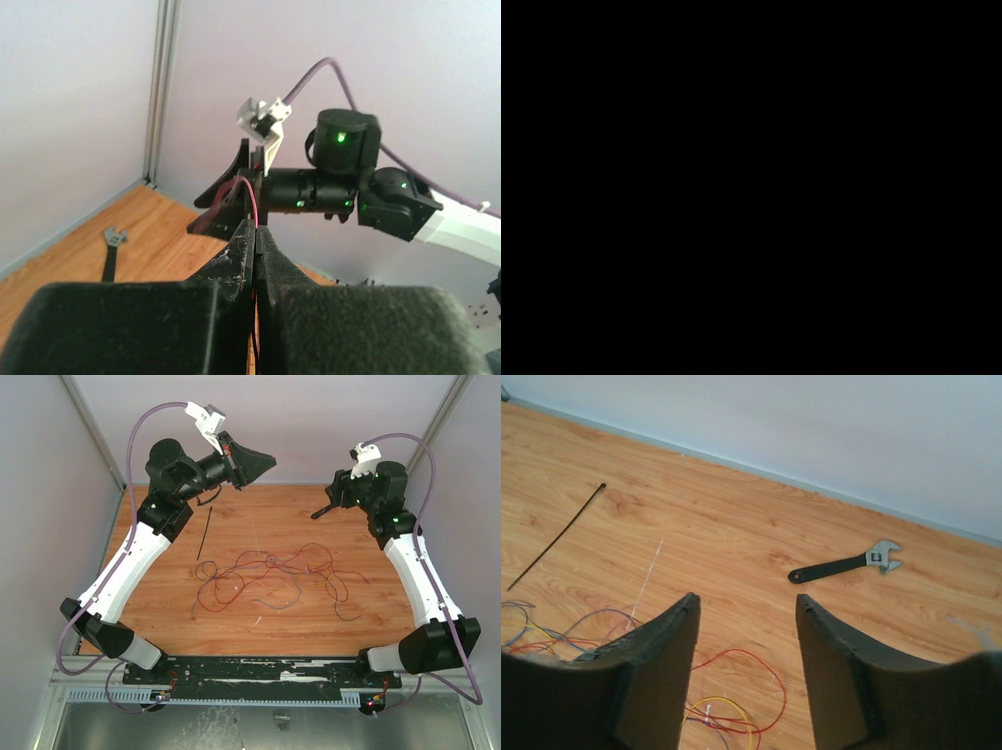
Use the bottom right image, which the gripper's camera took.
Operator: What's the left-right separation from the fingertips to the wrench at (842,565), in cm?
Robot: right: 15.8 cm
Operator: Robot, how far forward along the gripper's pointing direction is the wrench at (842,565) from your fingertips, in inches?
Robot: 9.1 in
